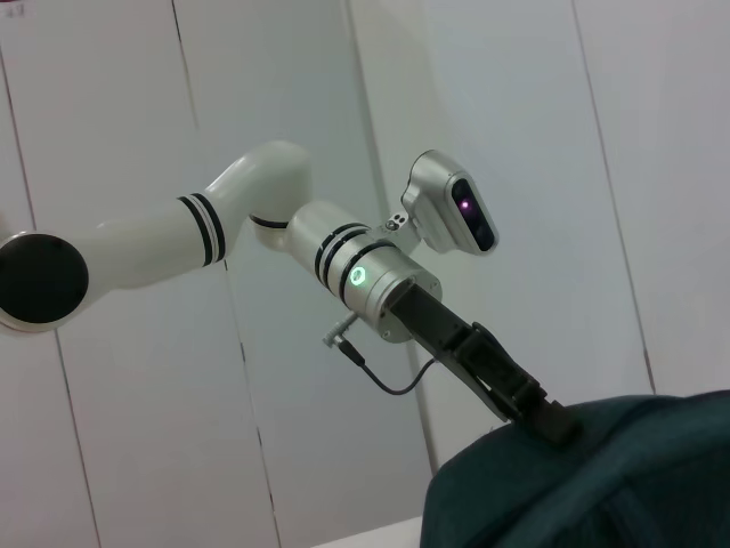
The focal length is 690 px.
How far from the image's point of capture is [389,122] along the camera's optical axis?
4.260 feet

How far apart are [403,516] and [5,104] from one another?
112.0 centimetres

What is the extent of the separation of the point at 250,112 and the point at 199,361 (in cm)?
51.1

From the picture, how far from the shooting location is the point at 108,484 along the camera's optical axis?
4.411 ft

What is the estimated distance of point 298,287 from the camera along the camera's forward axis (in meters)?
1.406

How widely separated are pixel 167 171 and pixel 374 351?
548 mm

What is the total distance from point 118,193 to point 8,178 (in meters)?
0.198

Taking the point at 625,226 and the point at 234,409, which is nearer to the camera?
the point at 625,226

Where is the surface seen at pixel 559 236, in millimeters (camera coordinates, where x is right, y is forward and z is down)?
(226, 838, -47)

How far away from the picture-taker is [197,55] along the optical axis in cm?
139.2

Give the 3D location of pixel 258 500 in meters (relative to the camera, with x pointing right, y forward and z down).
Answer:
(-0.228, 1.385, 0.448)

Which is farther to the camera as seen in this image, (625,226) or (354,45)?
(354,45)

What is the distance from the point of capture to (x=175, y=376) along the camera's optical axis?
137.0 centimetres

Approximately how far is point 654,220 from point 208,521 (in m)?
1.058

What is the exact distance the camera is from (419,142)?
1.178 metres

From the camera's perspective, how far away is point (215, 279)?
4.535 feet

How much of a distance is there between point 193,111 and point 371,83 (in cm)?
35.9

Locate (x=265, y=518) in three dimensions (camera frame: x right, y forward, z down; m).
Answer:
(-0.214, 1.384, 0.484)

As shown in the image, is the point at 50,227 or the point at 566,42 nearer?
the point at 566,42

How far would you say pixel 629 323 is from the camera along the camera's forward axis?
74.6cm

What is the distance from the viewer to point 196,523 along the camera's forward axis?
136.6cm
